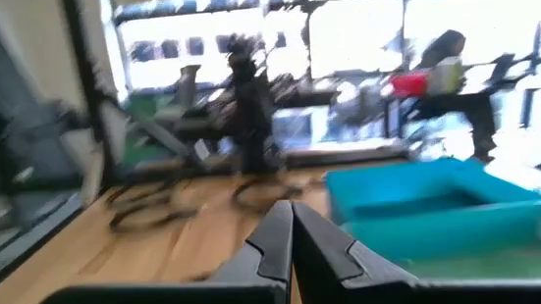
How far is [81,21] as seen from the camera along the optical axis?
26.34 inches

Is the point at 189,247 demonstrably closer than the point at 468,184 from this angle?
Yes

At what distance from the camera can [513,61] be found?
9.325ft

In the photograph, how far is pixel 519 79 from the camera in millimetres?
2608

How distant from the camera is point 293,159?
81.8 cm

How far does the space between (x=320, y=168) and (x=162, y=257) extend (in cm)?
44.5

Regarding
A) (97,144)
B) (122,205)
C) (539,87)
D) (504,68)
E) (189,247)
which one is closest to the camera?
(189,247)

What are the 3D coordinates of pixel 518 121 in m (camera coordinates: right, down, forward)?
(2.550, -0.317, 3.291)

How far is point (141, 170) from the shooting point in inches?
32.02

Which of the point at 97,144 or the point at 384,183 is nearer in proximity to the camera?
the point at 384,183

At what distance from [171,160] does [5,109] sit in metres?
0.404

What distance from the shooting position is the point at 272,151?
2.597 ft

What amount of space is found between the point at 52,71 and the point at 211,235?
3.176 meters

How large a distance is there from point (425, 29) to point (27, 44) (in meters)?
3.581

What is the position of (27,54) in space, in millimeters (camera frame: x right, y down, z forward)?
(-2169, -869, 2777)

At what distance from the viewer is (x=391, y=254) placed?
396 millimetres

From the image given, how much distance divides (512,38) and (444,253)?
3.369m

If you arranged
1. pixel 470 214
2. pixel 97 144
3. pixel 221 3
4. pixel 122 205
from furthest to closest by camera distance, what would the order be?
pixel 221 3, pixel 97 144, pixel 122 205, pixel 470 214

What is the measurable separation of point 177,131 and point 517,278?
99.3cm

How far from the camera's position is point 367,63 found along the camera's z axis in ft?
8.924

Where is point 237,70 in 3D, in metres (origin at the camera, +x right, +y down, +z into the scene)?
(-0.064, -0.156, 0.609)

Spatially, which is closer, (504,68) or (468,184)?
(468,184)

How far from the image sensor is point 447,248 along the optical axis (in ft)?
1.294
